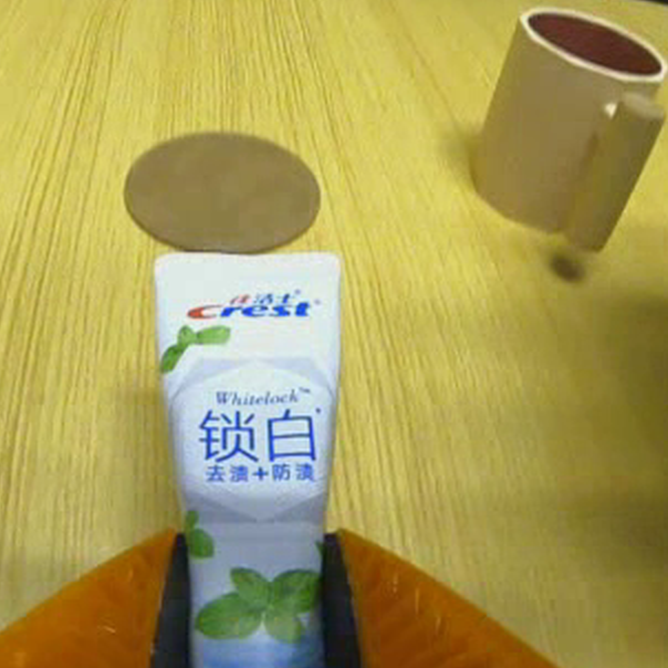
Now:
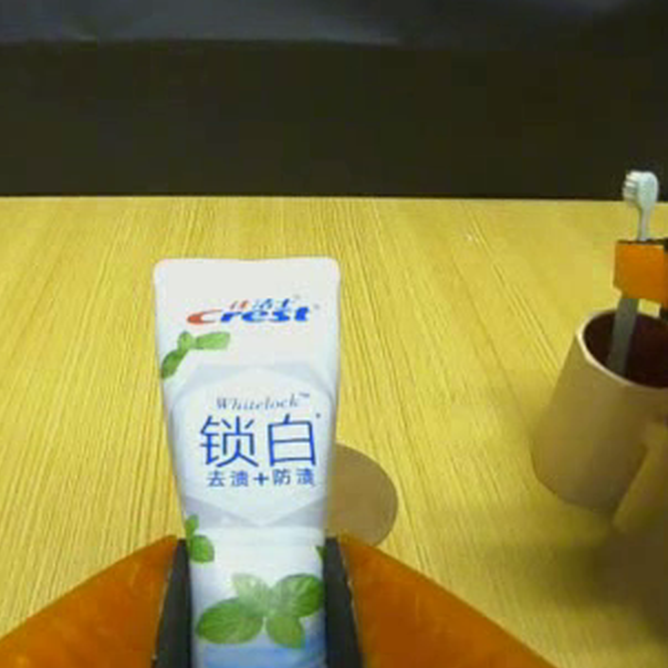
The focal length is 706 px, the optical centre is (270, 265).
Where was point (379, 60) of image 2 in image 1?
out of view
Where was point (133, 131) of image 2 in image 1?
out of view
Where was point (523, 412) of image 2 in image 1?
[458, 134]
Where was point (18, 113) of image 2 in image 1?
out of view
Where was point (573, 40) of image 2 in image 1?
out of view
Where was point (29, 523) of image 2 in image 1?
out of view
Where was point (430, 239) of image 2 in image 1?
out of view
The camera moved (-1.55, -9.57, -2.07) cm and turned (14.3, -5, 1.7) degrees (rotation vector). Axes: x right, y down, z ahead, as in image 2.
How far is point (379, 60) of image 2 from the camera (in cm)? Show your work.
In image 1: out of view, so can't triangulate
Depth by eye ≈ 60.7 cm
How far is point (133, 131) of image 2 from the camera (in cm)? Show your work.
In image 1: out of view, so can't triangulate
Depth by eye ≈ 63.0 cm
